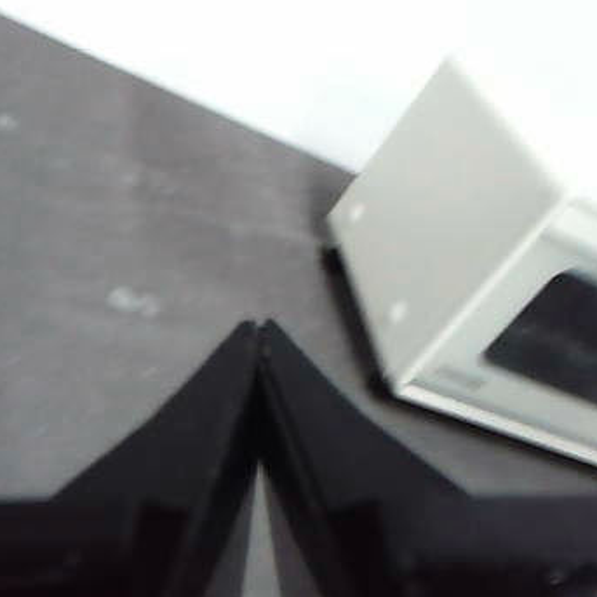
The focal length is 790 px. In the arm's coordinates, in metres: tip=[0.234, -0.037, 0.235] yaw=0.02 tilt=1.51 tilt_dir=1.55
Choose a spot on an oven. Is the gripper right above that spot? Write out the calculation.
Oven: pixel (556, 326)
Where the gripper would land: below the image
Error right in the image: about 0.277 m
Error up in the image: about 0.331 m
Image right, in the arm's axes = (cos(yaw), sin(yaw)) = (cos(0.02), sin(0.02)) = (1.000, 0.020)
Image up, in the arm's axes = (-sin(yaw), cos(yaw)) = (-0.020, 1.000)
Move = error right * image right + error up * image up = 0.277 * (1.000, 0.020) + 0.331 * (-0.020, 1.000) = (0.270, 0.337) m
New position = tip + move = (0.234, -0.037) + (0.270, 0.337) = (0.504, 0.300) m
Distance to move = sqrt(0.270^2 + 0.337^2) = 0.432 m
Lined up (within 0.02 m)? 0.432 >= 0.02, so no
